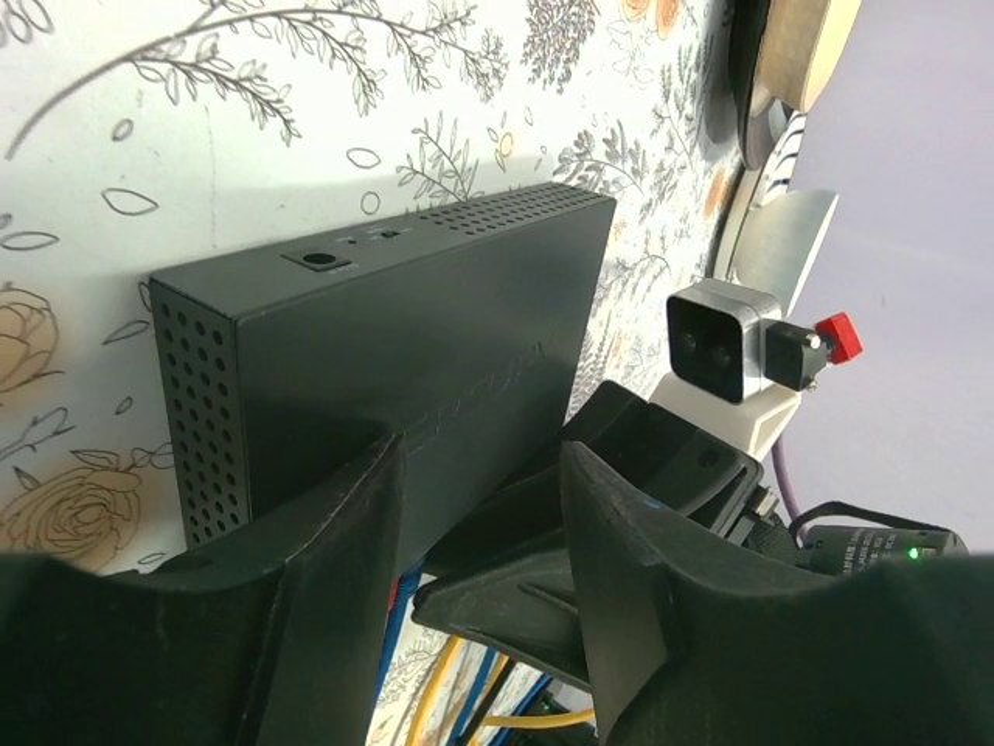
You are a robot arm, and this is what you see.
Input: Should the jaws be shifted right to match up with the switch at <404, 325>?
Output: Nope.
